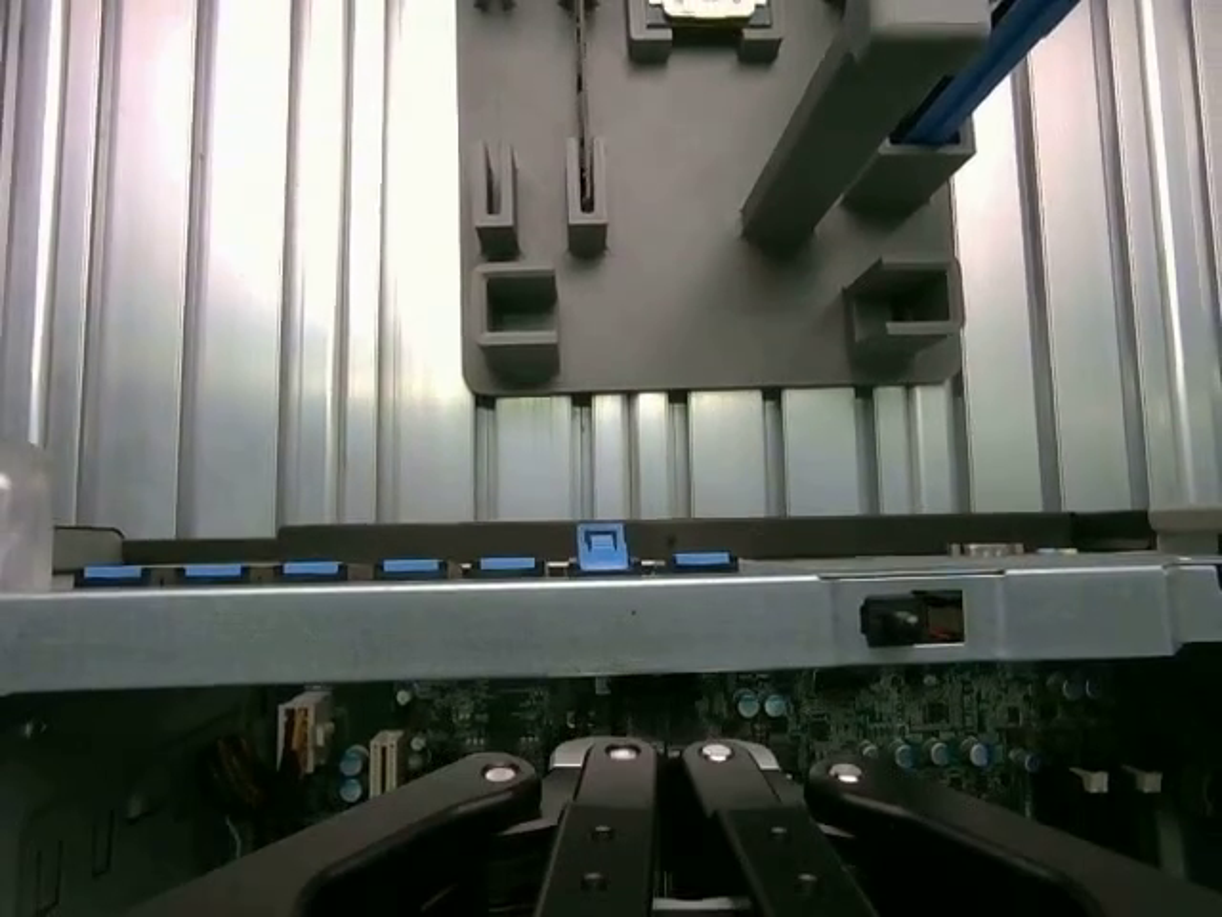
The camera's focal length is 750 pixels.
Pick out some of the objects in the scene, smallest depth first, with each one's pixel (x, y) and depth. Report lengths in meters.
1. blue tool: [600, 547], 0.174 m
2. gray plastic tool holder: [886, 58], 0.207 m
3. blue tool: [1026, 41], 0.244 m
4. green circuit board: [980, 730], 0.289 m
5. gray plastic tool holder: [516, 302], 0.302 m
6. gray plastic tool holder: [587, 228], 0.310 m
7. gray plastic tool holder: [898, 308], 0.310 m
8. gray plastic tool holder: [900, 178], 0.316 m
9. gray plastic tool holder: [493, 167], 0.317 m
10. gray plastic tool holder: [650, 31], 0.322 m

